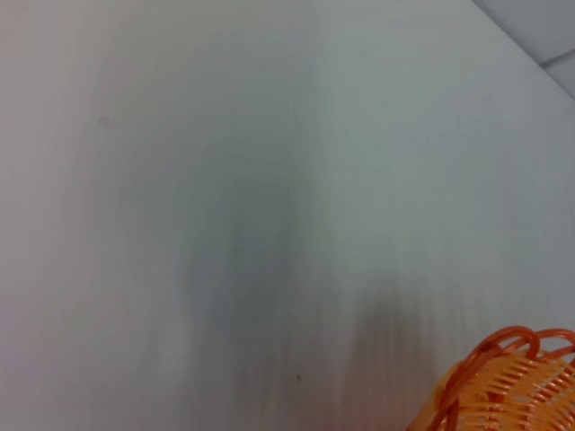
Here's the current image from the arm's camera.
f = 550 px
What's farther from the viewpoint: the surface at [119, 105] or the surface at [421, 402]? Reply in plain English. The surface at [421, 402], by depth.
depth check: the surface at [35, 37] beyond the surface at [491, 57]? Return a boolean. false
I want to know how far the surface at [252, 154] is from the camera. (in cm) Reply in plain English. That's 21.8 cm.
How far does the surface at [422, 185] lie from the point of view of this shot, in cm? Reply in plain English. The depth is 30.0 cm.
